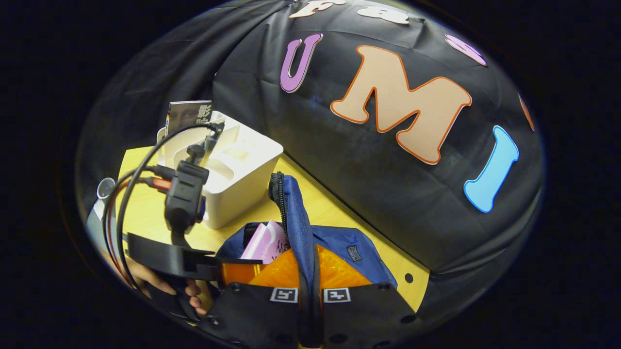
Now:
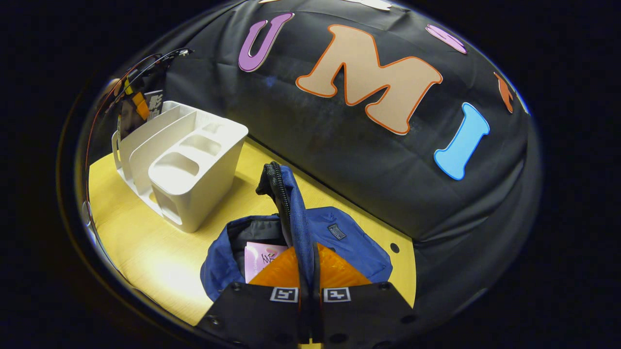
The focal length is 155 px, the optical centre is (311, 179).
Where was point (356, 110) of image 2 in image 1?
[387, 137]
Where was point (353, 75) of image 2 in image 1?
[384, 100]
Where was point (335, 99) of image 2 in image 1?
[367, 125]
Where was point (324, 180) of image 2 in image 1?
[353, 205]
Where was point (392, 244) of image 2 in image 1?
[407, 274]
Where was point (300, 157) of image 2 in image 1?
[332, 180]
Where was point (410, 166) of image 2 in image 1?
[438, 196]
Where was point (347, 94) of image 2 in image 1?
[378, 120]
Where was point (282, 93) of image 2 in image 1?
[318, 117]
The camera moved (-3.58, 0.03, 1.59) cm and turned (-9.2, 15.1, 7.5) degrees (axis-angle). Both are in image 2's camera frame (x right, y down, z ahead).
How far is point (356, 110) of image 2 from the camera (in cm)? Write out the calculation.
Match in image 1: (387, 137)
Lens distortion: too large to triangulate
Depth: about 36.6 cm
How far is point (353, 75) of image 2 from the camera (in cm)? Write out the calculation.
Match in image 1: (384, 100)
Lens distortion: too large to triangulate
Depth: about 30.3 cm
